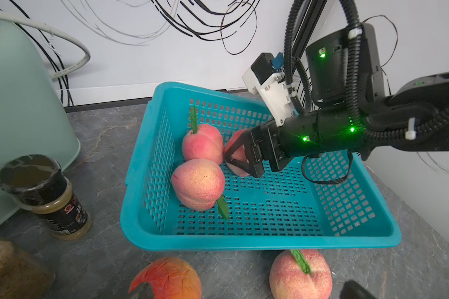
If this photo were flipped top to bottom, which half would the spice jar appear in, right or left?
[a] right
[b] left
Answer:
[b]
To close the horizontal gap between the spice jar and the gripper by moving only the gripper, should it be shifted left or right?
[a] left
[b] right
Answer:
[a]
